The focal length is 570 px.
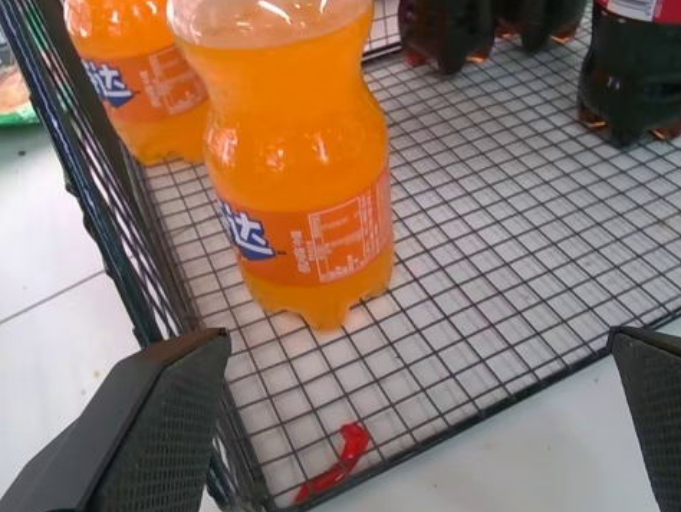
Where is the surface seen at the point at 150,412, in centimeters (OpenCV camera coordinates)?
(-2.4, 2.0, 7.1)

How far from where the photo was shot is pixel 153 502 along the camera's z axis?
0.231ft

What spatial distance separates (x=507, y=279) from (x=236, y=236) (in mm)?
112

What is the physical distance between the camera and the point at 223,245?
27.3cm

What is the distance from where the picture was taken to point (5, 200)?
12.24 inches

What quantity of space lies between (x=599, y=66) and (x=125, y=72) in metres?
0.227

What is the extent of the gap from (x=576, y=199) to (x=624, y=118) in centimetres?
4.9

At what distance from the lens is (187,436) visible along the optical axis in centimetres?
8.3

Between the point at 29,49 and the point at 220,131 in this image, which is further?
the point at 220,131

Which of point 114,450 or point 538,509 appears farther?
point 538,509

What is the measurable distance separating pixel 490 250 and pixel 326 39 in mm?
127

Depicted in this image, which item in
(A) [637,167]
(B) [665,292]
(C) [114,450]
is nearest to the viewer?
(C) [114,450]

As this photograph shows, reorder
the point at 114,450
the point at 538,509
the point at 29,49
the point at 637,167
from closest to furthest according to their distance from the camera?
the point at 114,450, the point at 29,49, the point at 538,509, the point at 637,167

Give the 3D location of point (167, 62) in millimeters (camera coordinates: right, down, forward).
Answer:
(-83, -92, 282)

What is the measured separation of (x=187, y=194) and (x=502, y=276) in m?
0.165

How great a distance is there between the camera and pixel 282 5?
0.152m

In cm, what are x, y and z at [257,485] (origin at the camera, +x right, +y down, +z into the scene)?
(-2.7, 7.5, 18.3)

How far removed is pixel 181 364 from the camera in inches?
3.30

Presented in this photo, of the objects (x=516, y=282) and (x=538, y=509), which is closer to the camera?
(x=538, y=509)

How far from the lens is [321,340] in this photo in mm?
227

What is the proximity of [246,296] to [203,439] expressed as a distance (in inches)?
6.33

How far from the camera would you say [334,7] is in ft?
0.512

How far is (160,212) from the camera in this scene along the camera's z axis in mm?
294
